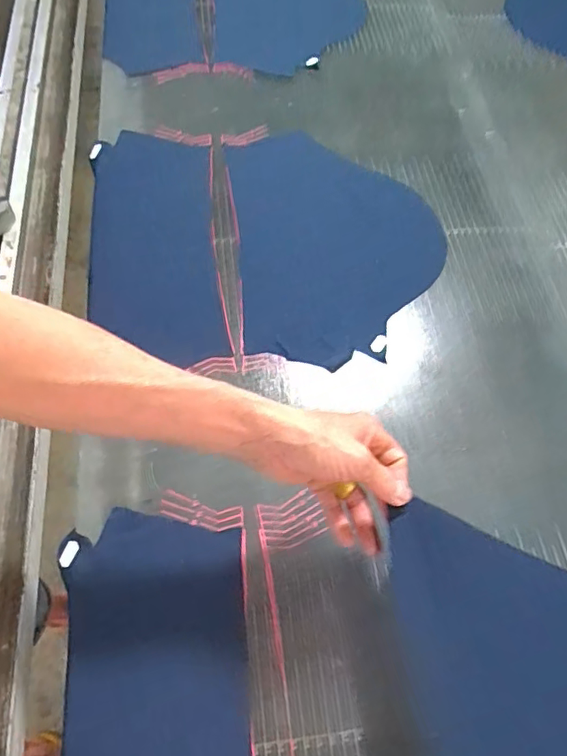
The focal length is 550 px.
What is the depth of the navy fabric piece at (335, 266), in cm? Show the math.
Edge pixels: (317, 143), (319, 367)
Physical size ≈ 27.2 cm
Apparent size = sqrt((319 - 317)^2 + (367 - 143)^2) = 224 px
Distance = focal length * physical size / apparent size = 550 * 27.2 / 224 = 66.8 cm
